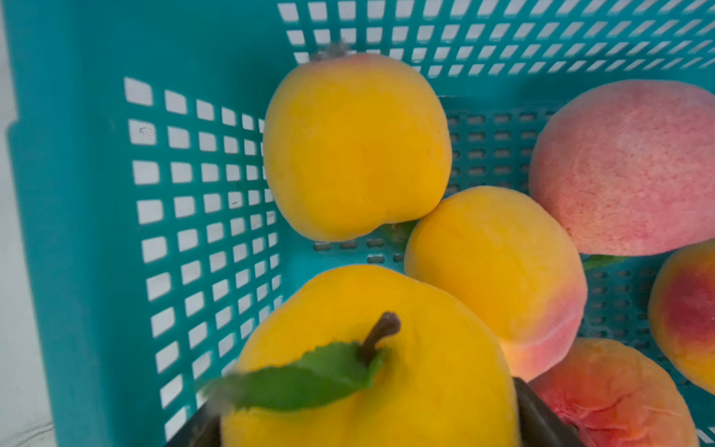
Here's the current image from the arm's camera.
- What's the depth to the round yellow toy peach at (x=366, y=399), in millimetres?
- 72 mm
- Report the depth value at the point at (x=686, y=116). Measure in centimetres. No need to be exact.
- 11 cm
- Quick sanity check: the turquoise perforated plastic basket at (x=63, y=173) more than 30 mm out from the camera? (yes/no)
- Yes
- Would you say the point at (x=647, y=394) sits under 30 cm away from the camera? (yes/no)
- Yes
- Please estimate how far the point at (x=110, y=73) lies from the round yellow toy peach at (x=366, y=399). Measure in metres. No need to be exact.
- 0.10 m
